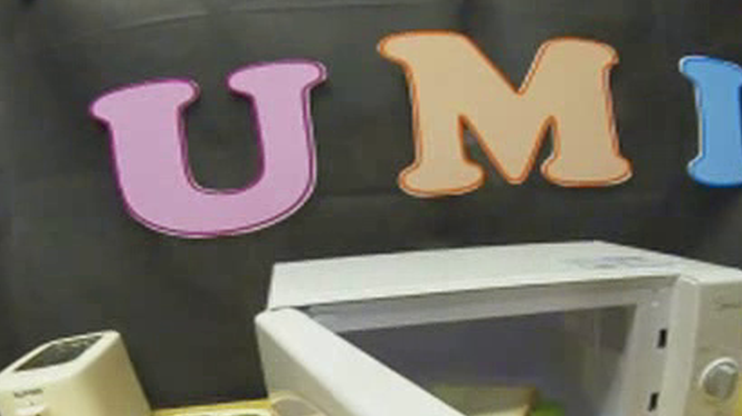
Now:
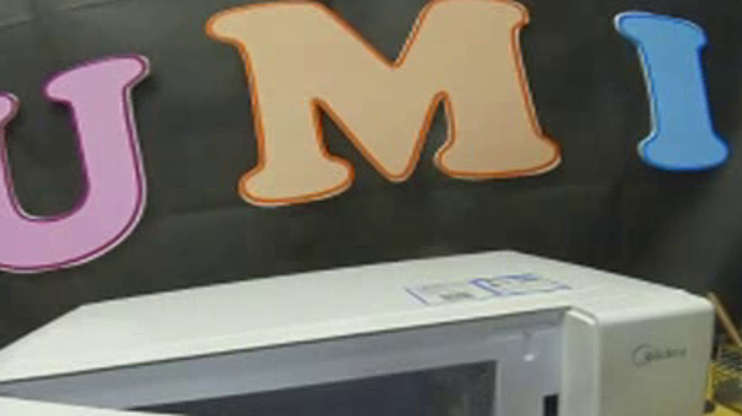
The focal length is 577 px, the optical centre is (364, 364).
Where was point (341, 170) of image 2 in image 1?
[475, 172]
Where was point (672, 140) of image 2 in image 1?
[713, 161]
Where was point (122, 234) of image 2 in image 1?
[290, 209]
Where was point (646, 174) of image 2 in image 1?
[692, 188]
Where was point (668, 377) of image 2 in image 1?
[734, 320]
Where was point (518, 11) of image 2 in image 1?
[610, 54]
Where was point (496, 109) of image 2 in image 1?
[589, 132]
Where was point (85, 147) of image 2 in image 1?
[264, 134]
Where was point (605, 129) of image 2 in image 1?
[665, 151]
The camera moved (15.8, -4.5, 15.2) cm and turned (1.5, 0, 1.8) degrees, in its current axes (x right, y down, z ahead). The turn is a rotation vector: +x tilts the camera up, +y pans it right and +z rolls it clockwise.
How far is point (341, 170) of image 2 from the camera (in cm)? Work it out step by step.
Same point in image 1: (475, 172)
Lens distortion: too large to triangulate
Depth by eye ≈ 56.5 cm
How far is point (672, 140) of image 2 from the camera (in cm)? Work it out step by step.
Same point in image 1: (713, 161)
Lens distortion: too large to triangulate
Depth by eye ≈ 58.3 cm
